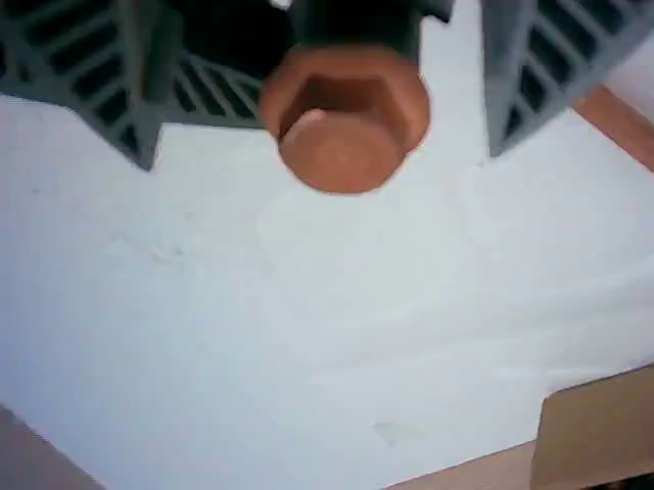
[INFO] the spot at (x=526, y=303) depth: 309 millimeters
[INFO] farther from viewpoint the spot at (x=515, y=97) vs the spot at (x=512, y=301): The spot at (x=512, y=301)
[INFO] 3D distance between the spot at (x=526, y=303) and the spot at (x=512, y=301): 9 millimeters
